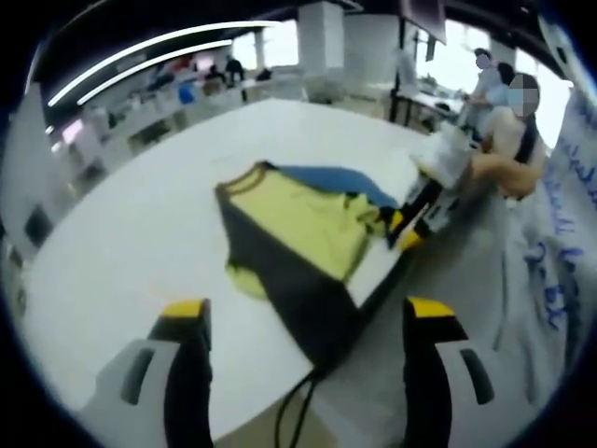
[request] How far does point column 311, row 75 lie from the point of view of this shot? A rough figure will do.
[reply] 302 centimetres
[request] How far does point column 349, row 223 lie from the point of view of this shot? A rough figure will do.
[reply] 33 centimetres
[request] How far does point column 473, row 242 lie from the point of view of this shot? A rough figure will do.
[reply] 31 centimetres
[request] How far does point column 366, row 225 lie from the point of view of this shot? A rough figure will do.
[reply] 33 centimetres
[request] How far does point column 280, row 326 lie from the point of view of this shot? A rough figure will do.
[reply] 24 centimetres
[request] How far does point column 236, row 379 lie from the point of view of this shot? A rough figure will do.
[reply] 18 centimetres
